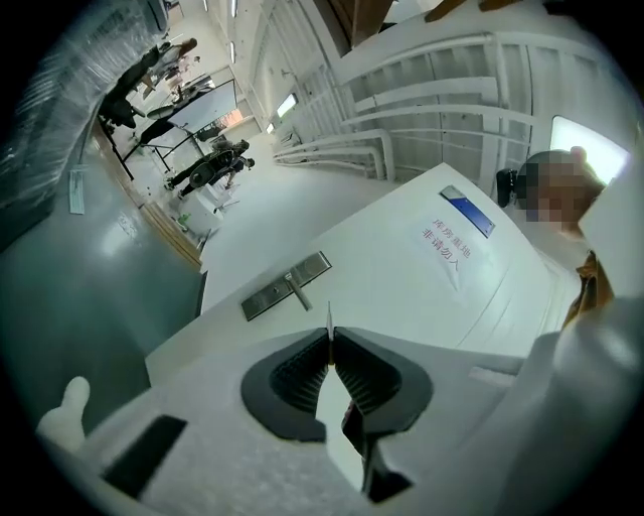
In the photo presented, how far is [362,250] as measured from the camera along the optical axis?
1.654 ft

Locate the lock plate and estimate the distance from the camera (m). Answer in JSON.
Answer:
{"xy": [284, 285], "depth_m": 0.484}

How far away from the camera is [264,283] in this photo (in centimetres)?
49.7

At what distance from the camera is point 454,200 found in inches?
21.00

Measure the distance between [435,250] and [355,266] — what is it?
0.959 ft

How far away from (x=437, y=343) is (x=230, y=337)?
26.15 inches

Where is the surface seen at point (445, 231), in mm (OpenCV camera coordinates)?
(460, -95, 484)

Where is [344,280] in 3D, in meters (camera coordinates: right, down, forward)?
(0.064, 0.077, 0.471)

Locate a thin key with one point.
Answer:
[329,319]

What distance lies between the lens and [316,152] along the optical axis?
7.326 feet

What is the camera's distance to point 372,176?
5.316 feet

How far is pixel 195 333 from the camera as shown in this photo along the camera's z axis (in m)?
0.459

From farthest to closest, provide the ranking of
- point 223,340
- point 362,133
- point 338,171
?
1. point 338,171
2. point 362,133
3. point 223,340

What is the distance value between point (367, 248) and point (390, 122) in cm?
154.9

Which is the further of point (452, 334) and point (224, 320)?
point (224, 320)

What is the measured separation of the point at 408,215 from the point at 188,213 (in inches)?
111.96

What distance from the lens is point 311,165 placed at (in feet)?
9.169

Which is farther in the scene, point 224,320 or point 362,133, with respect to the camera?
point 362,133

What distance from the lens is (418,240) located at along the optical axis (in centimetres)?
48.8
